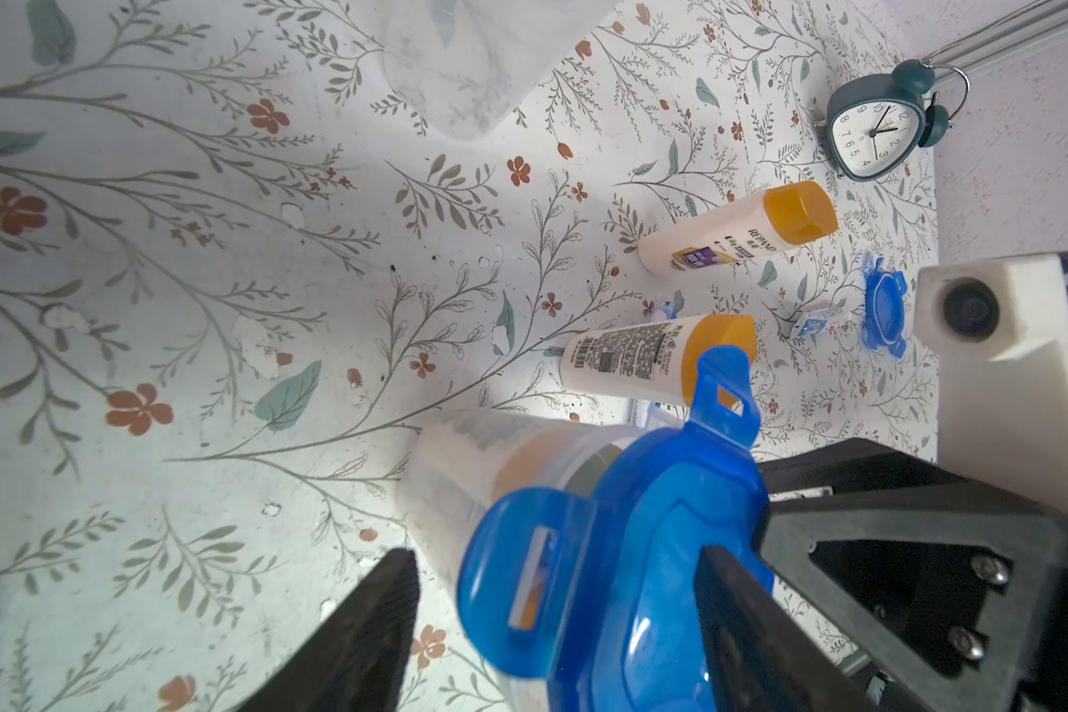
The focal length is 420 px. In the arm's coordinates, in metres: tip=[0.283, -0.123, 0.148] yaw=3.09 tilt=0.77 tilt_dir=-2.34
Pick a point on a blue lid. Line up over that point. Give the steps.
Blue lid: at (578, 610)
Spot straight below the gripper: (566, 568)
Offset right in the picture ~ 0.002 m
Offset up in the picture ~ -0.009 m
Picture right, in the arm's axes = (cos(yaw), sin(yaw)) = (cos(3.09), sin(3.09)) = (-0.999, 0.052)
Picture up, in the arm's axes = (-sin(yaw), cos(yaw)) = (-0.052, -0.999)
Move = offset right * picture right + offset up * picture up = 0.002 * (-0.999, 0.052) + (-0.009) * (-0.052, -0.999) = (-0.002, 0.009) m
New position = tip + move = (0.283, -0.123) + (-0.002, 0.009) = (0.281, -0.114) m
Distance to move = sqrt((-0.002)**2 + 0.009**2) = 0.009 m
Lined up already (within 0.02 m)? 0.009 < 0.02, so yes
